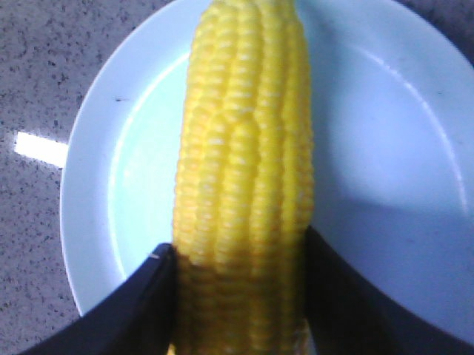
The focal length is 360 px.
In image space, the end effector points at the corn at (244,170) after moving up.
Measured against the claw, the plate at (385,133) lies right.
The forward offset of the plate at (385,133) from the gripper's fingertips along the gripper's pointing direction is 3cm.
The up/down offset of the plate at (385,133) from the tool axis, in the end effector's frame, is 4cm up.
